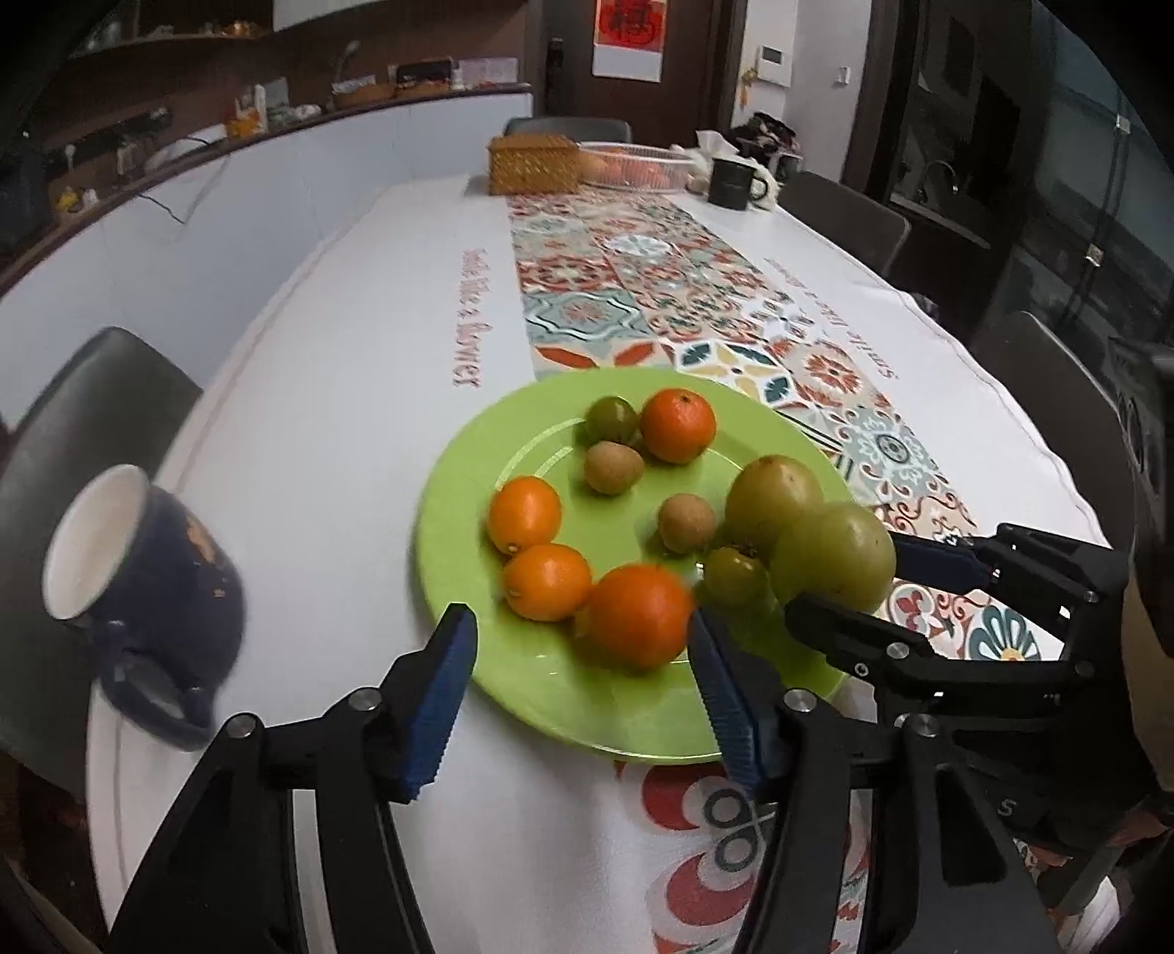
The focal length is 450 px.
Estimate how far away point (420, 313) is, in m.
0.35
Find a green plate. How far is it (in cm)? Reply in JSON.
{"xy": [650, 717], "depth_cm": 14.7}
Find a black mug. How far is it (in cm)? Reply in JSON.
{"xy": [731, 180], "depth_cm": 64.9}
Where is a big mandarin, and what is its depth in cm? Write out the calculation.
Location: (633, 617)
Opposite edges: (616, 662), (662, 568)
Span in pixels = sqrt((662 - 616)^2 + (662 - 568)^2) = 105 px
True span ≈ 3.7 cm
Distance from the camera = focal length * true span / span in pixels = 450 * 3.7 / 105 = 15.9 cm
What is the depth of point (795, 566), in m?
0.15
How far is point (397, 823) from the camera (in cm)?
12.7
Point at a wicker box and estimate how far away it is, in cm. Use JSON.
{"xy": [527, 164], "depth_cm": 60.6}
